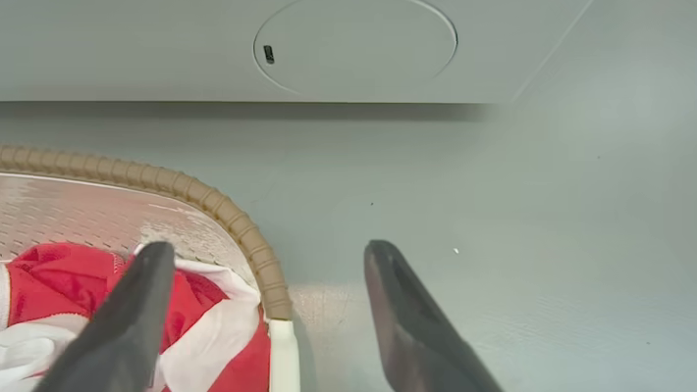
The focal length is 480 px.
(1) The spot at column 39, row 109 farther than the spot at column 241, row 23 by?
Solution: Around 0.108 meters deeper.
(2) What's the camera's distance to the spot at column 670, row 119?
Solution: Roughly 0.330 meters.
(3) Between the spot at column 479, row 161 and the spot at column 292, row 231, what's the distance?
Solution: Approximately 0.128 meters.
